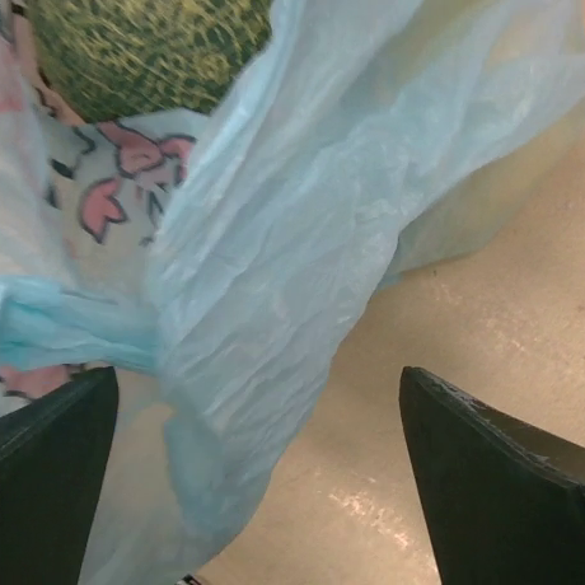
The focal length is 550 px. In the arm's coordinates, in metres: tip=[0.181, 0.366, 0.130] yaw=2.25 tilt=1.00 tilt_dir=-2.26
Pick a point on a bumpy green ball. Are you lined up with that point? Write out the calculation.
Bumpy green ball: pixel (149, 38)
Going straight down, the gripper lands at: (333, 379)
Offset right in the image ≈ -0.040 m
Offset up in the image ≈ 0.112 m
Image right, in the arm's axes = (cos(yaw), sin(yaw)) = (cos(2.25), sin(2.25)) = (-0.628, 0.778)
Image up, in the arm's axes = (-sin(yaw), cos(yaw)) = (-0.778, -0.628)
Move = offset right × image right + offset up × image up = -0.040 × (-0.628, 0.778) + 0.112 × (-0.778, -0.628) = (-0.062, -0.101) m
Target = tip + move = (0.181, 0.366) + (-0.062, -0.101) = (0.119, 0.265) m
Distance to move = √((-0.062)² + (-0.101)²) = 0.119 m
Lined up (within 0.02 m)? 0.119 ≥ 0.02, so no
